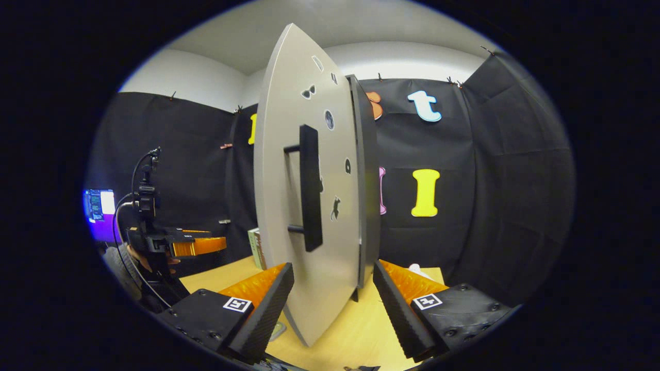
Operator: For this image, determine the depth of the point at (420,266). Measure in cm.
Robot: 81
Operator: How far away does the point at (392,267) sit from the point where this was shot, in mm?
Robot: 118
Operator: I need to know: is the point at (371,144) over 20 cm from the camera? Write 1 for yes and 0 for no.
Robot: 1
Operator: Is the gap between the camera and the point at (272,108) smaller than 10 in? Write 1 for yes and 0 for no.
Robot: 1
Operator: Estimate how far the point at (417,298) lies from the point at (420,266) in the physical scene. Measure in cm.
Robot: 102
